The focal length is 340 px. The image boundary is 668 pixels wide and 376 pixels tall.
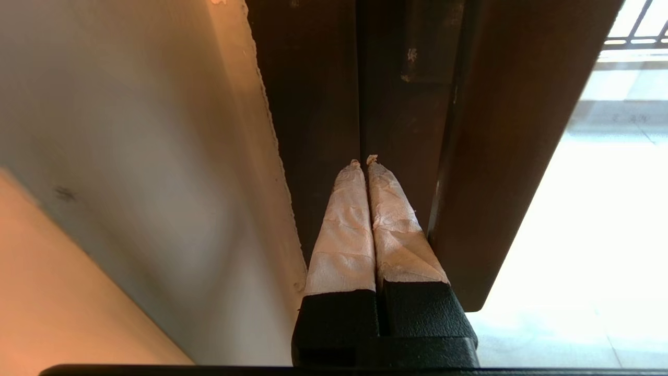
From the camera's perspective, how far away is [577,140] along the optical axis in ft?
4.755

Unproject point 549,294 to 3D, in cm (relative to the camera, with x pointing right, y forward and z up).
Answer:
(65.3, 101.2, -32.4)

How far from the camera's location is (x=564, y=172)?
53.27 inches

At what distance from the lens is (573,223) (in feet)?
3.877

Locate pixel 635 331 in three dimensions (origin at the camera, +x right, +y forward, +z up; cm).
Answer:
(83.2, 92.2, -39.6)

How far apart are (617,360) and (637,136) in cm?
102.9

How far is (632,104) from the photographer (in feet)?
4.641

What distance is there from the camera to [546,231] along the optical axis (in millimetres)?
1167

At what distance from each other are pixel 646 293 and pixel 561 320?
28.3cm

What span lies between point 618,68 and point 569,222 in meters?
0.718

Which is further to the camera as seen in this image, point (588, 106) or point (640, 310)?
point (588, 106)

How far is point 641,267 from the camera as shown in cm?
104.9

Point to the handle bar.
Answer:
(496, 156)

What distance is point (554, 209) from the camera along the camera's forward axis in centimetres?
122.8

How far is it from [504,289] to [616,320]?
0.293m

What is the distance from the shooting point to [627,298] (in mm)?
985

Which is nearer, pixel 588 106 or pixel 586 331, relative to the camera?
pixel 586 331
